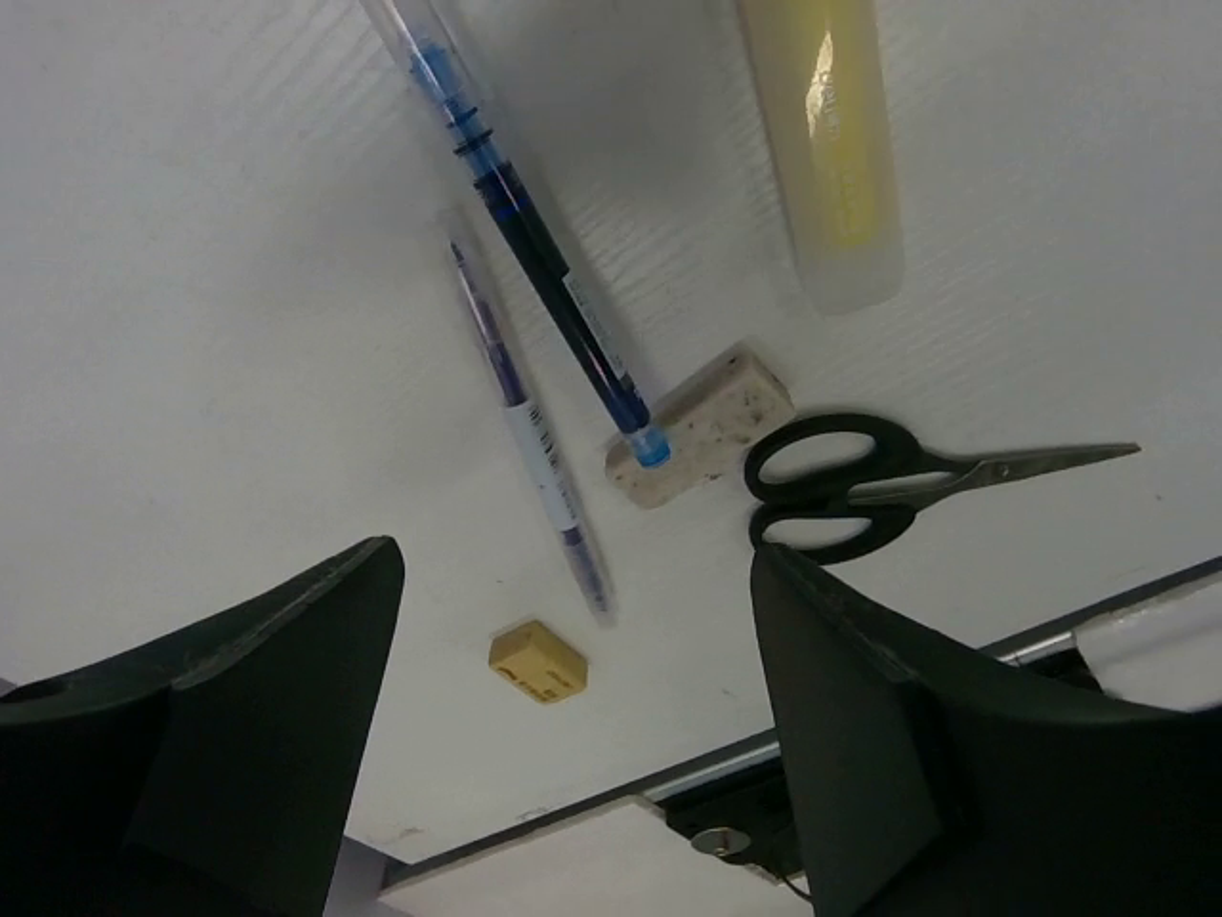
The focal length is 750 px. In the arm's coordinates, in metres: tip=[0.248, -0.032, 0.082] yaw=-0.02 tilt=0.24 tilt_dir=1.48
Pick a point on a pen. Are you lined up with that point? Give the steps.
Pen: pixel (527, 425)
Where the gripper would land: (580, 378)
Offset right in the image ≈ -0.015 m
Offset up in the image ≈ -0.012 m
Image right, in the arm's axes = (cos(yaw), sin(yaw)) = (cos(-0.02), sin(-0.02)) = (1.000, -0.020)
Image up, in the arm's axes = (-sin(yaw), cos(yaw)) = (0.020, 1.000)
Move = offset right × image right + offset up × image up = -0.015 × (1.000, -0.020) + (-0.012) × (0.020, 1.000) = (-0.015, -0.012) m
New position = tip + move = (0.248, -0.032) + (-0.015, -0.012) = (0.233, -0.044) m
Distance to move = √((-0.015)² + (-0.012)²) = 0.019 m
Lined up (within 0.02 m)? 0.019 < 0.02, so yes
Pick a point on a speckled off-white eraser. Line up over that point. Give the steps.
Speckled off-white eraser: pixel (732, 402)
Where the gripper would land: (580, 378)
Offset right in the image ≈ 0.040 m
Offset up in the image ≈ -0.001 m
Image right, in the arm's axes = (cos(yaw), sin(yaw)) = (cos(-0.02), sin(-0.02)) = (1.000, -0.020)
Image up, in the arm's axes = (-sin(yaw), cos(yaw)) = (0.020, 1.000)
Move = offset right × image right + offset up × image up = 0.040 × (1.000, -0.020) + (-0.001) × (0.020, 1.000) = (0.040, -0.002) m
New position = tip + move = (0.248, -0.032) + (0.040, -0.002) = (0.288, -0.034) m
Distance to move = √(0.040² + (-0.002)²) = 0.040 m
Lined up before moving (within 0.02 m)? 0.040 ≥ 0.02, so no
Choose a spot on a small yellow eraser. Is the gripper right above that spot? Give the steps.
Small yellow eraser: pixel (527, 658)
Where the gripper would land: (580, 378)
Offset right in the image ≈ -0.021 m
Offset up in the image ≈ -0.113 m
Image right, in the arm's axes = (cos(yaw), sin(yaw)) = (cos(-0.02), sin(-0.02)) = (1.000, -0.020)
Image up, in the arm's axes = (-sin(yaw), cos(yaw)) = (0.020, 1.000)
Move = offset right × image right + offset up × image up = -0.021 × (1.000, -0.020) + (-0.113) × (0.020, 1.000) = (-0.023, -0.113) m
New position = tip + move = (0.248, -0.032) + (-0.023, -0.113) = (0.225, -0.145) m
Distance to move = √((-0.023)² + (-0.113)²) = 0.115 m
Lined up (within 0.02 m)? 0.115 ≥ 0.02, so no
